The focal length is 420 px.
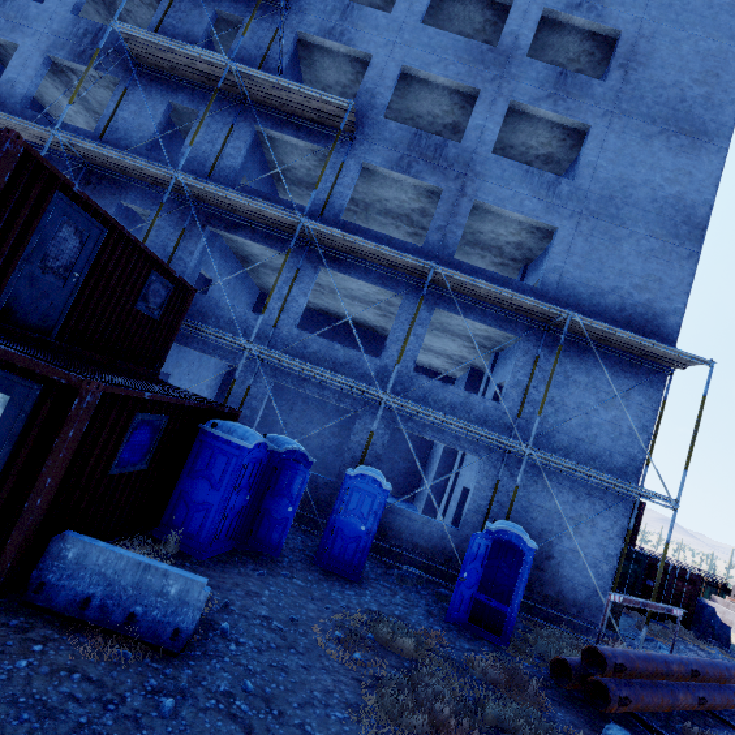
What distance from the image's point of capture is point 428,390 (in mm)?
13011

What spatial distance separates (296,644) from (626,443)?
37.2ft

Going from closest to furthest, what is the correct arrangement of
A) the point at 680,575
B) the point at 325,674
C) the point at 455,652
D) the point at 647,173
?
the point at 325,674 < the point at 455,652 < the point at 647,173 < the point at 680,575

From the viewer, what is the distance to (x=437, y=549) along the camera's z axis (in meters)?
12.3

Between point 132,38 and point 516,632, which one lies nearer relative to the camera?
point 516,632

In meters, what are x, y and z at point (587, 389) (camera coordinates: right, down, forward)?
(6.83, 0.67, 13.07)

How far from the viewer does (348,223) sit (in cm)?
1386

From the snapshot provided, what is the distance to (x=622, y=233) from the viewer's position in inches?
547

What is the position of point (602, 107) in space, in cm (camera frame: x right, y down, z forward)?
(815, -900, 1463)

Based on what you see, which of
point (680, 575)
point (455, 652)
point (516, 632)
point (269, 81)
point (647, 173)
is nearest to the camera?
point (455, 652)

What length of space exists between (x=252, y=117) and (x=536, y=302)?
11.4 meters

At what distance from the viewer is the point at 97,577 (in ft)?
16.3

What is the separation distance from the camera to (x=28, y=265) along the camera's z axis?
246 inches

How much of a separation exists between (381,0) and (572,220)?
12743 mm

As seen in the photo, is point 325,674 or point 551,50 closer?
point 325,674

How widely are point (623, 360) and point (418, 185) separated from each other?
28.8 feet

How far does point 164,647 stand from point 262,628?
164cm

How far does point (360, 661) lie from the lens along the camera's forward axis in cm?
611

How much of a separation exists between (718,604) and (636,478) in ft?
63.8

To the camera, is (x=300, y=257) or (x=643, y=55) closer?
(x=300, y=257)

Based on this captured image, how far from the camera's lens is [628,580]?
18.6 meters

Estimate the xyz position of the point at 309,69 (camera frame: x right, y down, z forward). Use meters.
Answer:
(-2.38, -12.22, 17.15)

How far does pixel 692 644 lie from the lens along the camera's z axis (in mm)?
15815
